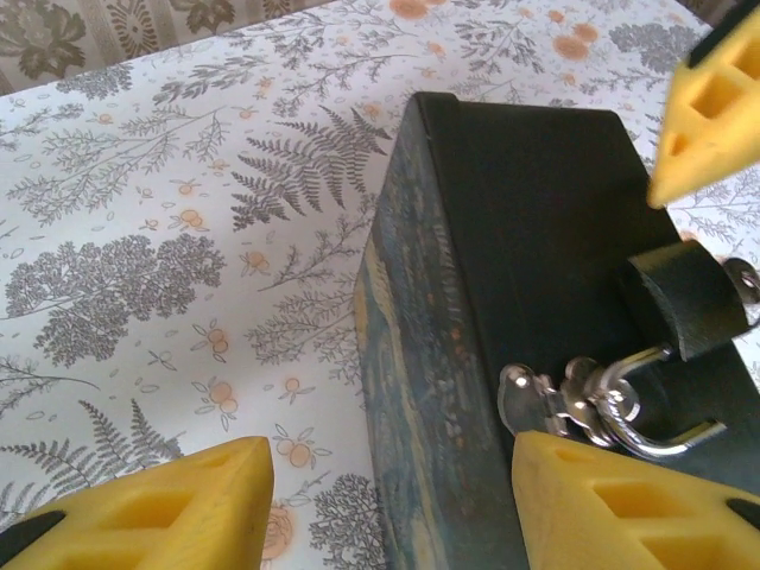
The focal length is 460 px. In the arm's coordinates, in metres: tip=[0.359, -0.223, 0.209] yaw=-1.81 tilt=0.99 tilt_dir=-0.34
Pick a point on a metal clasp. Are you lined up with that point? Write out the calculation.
Metal clasp: pixel (570, 398)
Where the gripper would land, going straight down: (339, 517)
Offset right in the picture ~ 0.048 m
Offset up in the picture ~ 0.017 m
Picture right, in the arm's axes = (cos(yaw), sin(yaw)) = (cos(-1.81), sin(-1.81)) = (-0.237, -0.972)
Picture up, in the arm's axes = (-sin(yaw), cos(yaw)) = (0.972, -0.237)
Move = offset right * picture right + offset up * picture up = 0.048 * (-0.237, -0.972) + 0.017 * (0.972, -0.237) = (0.005, -0.051) m
New position = tip + move = (0.359, -0.223) + (0.005, -0.051) = (0.364, -0.274) m
Length of the move = sqrt(0.005**2 + (-0.051)**2) = 0.051 m
Lined up (within 0.02 m)? 0.051 >= 0.02, so no
